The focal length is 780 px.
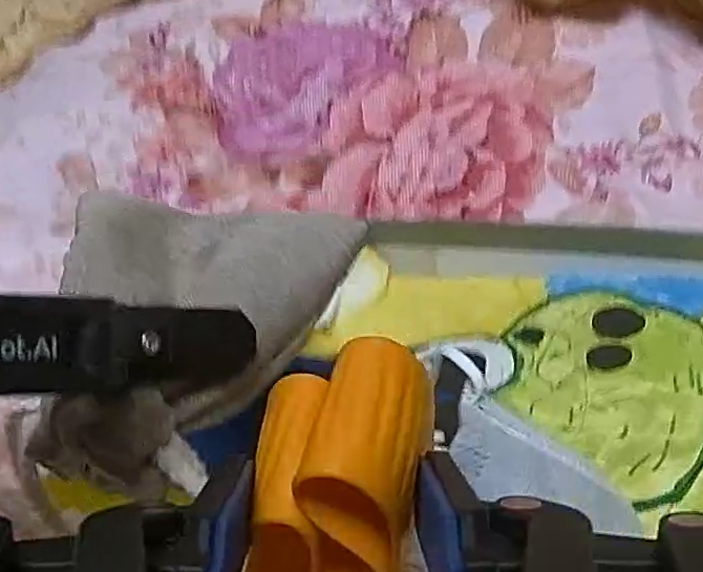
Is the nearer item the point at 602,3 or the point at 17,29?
the point at 602,3

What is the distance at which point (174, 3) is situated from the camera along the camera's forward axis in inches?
22.83

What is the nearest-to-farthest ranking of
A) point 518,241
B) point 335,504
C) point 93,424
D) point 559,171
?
point 335,504
point 93,424
point 518,241
point 559,171

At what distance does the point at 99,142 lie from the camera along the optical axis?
518 mm

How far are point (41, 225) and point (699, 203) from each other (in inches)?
16.14

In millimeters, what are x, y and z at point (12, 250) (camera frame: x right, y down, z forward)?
(-223, -23, 479)

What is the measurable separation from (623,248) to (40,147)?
1.320 feet

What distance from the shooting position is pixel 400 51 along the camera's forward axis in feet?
1.651

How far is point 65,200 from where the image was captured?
502 millimetres

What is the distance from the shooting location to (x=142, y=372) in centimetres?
17.4

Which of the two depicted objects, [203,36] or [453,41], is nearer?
[453,41]

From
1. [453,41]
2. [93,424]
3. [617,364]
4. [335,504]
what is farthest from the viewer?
[453,41]

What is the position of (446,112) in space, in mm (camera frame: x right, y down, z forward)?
(59, -107, 473)

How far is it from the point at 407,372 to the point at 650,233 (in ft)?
0.775

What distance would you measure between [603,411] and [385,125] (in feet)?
0.831

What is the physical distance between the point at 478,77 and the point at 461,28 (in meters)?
0.045

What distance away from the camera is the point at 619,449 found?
0.274 meters

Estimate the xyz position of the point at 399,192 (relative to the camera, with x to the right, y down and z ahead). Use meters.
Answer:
(0.029, -0.056, 0.463)

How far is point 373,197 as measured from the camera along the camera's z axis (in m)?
0.465

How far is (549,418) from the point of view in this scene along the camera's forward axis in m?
0.298

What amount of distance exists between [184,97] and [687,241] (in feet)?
1.152

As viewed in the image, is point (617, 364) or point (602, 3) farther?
point (602, 3)

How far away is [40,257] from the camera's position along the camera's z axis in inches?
18.76
